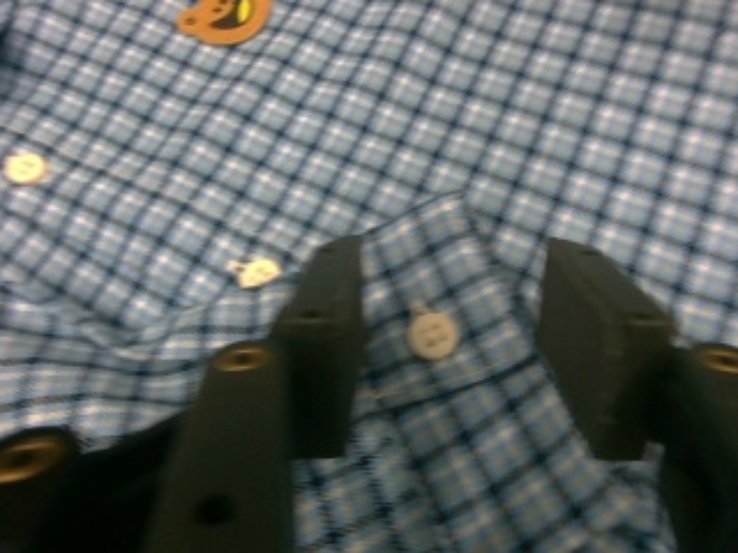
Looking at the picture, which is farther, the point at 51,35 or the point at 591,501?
the point at 51,35

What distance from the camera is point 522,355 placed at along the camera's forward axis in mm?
103

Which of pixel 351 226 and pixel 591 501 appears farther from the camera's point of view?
pixel 351 226

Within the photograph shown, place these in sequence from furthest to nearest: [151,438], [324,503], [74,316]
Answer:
[74,316]
[324,503]
[151,438]

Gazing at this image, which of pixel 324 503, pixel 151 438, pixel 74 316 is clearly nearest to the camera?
pixel 151 438

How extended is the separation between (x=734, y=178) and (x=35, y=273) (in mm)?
184

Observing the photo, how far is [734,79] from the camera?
12.1 cm

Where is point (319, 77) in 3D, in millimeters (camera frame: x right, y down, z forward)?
(-14, -59, 149)

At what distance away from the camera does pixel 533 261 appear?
0.118 m

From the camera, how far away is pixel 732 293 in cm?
10.5

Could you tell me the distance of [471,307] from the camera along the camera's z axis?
0.106m

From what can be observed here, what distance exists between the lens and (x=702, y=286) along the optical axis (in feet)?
0.351

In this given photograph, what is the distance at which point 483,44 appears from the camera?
14.0cm

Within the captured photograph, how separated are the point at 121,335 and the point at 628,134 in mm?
138

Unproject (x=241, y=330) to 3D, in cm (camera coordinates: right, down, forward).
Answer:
(-2.7, 1.2, 11.2)

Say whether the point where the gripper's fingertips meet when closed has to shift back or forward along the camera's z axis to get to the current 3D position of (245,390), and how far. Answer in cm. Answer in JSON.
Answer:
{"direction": "back", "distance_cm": 4.2}

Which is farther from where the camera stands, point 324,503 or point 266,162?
point 266,162

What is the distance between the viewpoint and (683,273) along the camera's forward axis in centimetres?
10.9

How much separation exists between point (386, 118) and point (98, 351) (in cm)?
9.4

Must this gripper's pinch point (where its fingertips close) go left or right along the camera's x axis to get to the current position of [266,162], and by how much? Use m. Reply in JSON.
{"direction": "left", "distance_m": 0.048}

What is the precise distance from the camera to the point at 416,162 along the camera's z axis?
0.133 metres

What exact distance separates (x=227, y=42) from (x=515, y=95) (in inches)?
3.59

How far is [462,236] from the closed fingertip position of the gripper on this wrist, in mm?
11

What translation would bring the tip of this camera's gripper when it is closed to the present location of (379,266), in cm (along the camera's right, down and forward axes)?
(-1.7, -0.4, 0.2)

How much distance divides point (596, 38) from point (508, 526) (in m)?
0.126

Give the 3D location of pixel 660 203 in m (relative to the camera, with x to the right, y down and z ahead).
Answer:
(0.071, -0.018, 0.115)

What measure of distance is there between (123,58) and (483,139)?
12.0 cm
